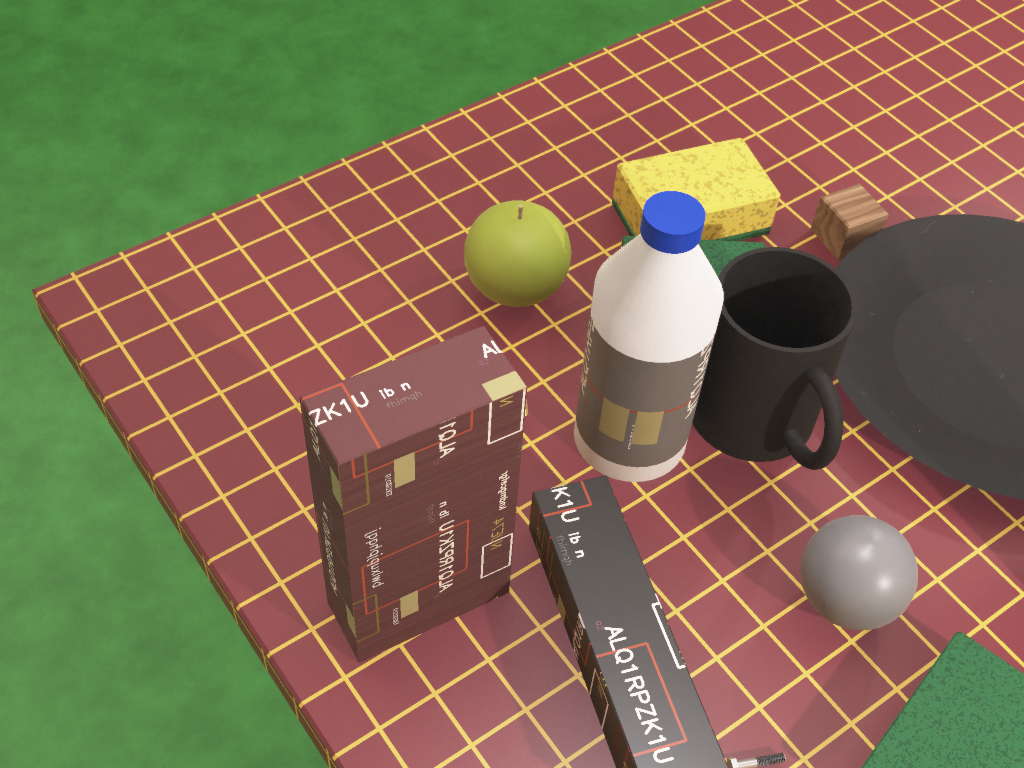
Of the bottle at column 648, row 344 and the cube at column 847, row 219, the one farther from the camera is the cube.
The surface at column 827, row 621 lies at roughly 69.2 cm from the camera.
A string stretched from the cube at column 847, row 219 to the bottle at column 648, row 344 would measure 25.8 cm.
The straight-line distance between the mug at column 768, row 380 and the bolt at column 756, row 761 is 19.8 cm.
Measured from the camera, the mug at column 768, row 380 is 69.6 cm away.
